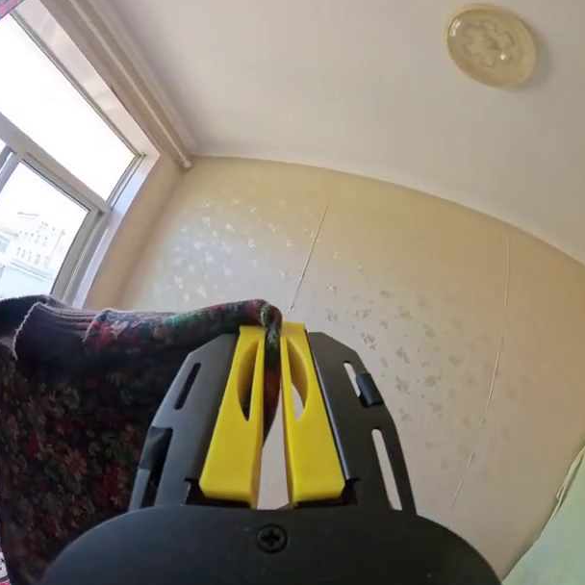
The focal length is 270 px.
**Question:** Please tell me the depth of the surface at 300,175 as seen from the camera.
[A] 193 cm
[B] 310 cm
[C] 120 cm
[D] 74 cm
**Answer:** [A] 193 cm

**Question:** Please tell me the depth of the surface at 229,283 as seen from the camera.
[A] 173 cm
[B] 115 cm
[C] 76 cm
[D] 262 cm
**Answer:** [A] 173 cm

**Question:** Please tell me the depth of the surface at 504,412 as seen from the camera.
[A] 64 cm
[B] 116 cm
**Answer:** [B] 116 cm

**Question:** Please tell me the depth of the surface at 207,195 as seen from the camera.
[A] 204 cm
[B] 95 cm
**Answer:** [A] 204 cm

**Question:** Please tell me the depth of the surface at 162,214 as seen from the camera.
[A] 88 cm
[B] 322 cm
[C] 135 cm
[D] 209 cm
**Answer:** [D] 209 cm

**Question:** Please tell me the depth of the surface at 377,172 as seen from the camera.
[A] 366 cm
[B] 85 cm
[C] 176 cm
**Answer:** [C] 176 cm

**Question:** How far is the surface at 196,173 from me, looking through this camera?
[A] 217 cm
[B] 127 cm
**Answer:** [A] 217 cm

